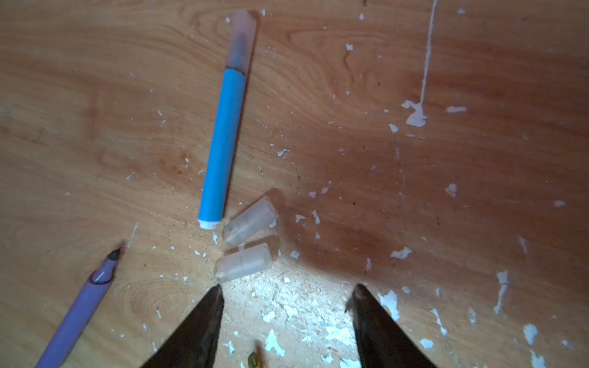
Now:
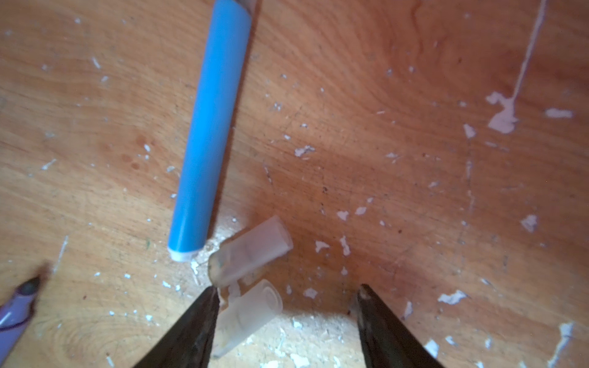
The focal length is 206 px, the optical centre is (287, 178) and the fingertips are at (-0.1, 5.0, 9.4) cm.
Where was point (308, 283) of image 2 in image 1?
[292, 246]
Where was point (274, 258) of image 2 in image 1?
[267, 228]
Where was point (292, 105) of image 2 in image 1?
[273, 124]
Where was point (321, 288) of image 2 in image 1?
[302, 250]
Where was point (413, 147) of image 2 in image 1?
[355, 143]
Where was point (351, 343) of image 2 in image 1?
[329, 295]
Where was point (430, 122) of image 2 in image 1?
[365, 125]
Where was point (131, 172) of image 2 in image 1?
[177, 176]
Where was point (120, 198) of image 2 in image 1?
[170, 194]
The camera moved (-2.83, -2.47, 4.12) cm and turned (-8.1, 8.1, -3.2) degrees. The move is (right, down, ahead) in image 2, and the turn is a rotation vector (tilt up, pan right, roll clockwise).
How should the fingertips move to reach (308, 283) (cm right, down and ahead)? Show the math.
Match in image 1: (292, 246)
Lens distortion: small
With the camera's turn undone = (292, 246) rotated by (8.1, -8.1, 3.2) degrees = (260, 215)
Parallax in y = 215 - 283 = -68 px
Pixels from centre = 215 - 178 = 37 px
Depth = (focal length * move down - pixels from centre * move ahead) / parallax = (206 * (-2.47) - 37 * 4.12) / (-68) = (-508.82 - 152.44) / (-68) = -661.26 / (-68) = 9.7 cm
Right of the camera ≈ 1.0 cm
Down from the camera ≈ 4.6 cm
Offset = (right, down, depth) - fingertips = (1.0, 4.6, 9.7) - (-0.1, 5.0, 9.4) = (1.1, -0.4, 0.3) cm
Between the fingers? yes
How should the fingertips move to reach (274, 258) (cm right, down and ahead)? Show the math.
Match in image 1: (267, 228)
Lens distortion: small
With the camera's turn undone = (267, 228) rotated by (8.1, -8.1, 3.2) degrees = (236, 197)
Parallax in y = 197 - 258 = -61 px
Pixels from centre = 197 - 178 = 19 px
Depth = (focal length * move down - pixels from centre * move ahead) / parallax = (206 * (-2.47) - 19 * 4.12) / (-61) = (-508.82 - 78.28) / (-61) = -587.1 / (-61) = 9.6 cm
Right of the camera ≈ -0.6 cm
Down from the camera ≈ 3.5 cm
Offset = (right, down, depth) - fingertips = (-0.6, 3.5, 9.6) - (-0.1, 5.0, 9.4) = (-0.5, -1.5, 0.2) cm
Between the fingers? maybe
